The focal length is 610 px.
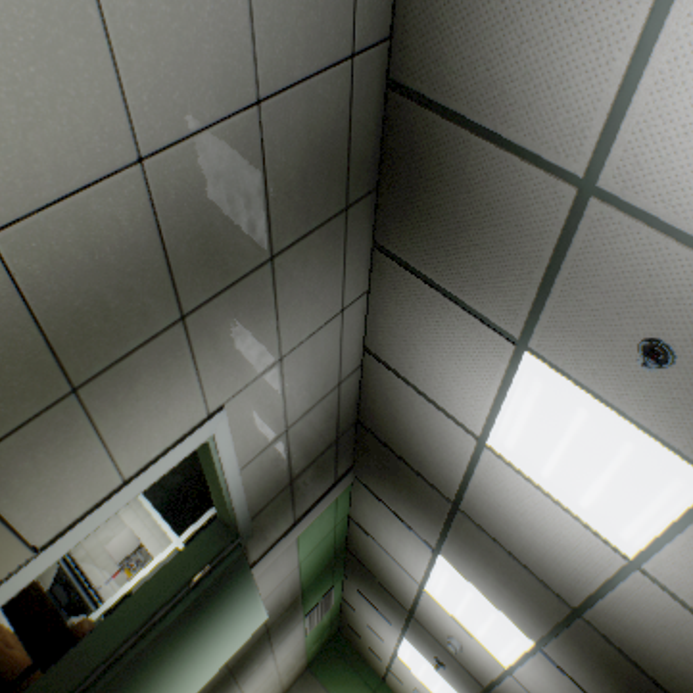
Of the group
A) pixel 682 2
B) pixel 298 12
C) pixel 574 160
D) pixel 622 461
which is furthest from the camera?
pixel 622 461

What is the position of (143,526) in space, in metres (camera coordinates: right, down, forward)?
(-3.63, 3.14, 11.62)

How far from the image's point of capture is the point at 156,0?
1.60m

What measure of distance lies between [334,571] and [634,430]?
226 inches

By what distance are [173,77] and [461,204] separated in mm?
1392

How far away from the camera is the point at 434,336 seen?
350 centimetres

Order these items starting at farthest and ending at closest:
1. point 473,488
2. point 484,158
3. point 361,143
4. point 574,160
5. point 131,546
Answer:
point 131,546, point 473,488, point 361,143, point 484,158, point 574,160

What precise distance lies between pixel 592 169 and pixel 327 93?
106 centimetres

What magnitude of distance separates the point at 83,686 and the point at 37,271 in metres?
3.25

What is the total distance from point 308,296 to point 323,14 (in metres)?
1.49

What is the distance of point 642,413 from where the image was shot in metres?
2.70

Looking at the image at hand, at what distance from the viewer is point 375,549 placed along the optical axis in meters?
6.69

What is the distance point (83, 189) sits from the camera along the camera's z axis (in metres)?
1.82

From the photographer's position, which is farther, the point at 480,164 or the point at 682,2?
the point at 480,164

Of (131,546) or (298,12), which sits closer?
(298,12)

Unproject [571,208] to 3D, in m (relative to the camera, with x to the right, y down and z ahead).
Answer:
(0.87, -0.54, 2.30)

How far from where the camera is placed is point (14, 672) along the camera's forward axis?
442 cm

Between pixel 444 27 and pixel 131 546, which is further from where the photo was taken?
pixel 131 546

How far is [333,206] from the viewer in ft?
9.46

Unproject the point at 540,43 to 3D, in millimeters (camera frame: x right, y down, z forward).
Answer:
(659, -1032, 1954)

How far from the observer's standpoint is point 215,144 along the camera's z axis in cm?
209

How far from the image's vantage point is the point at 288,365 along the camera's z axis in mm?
3570

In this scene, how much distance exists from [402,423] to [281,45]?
297cm
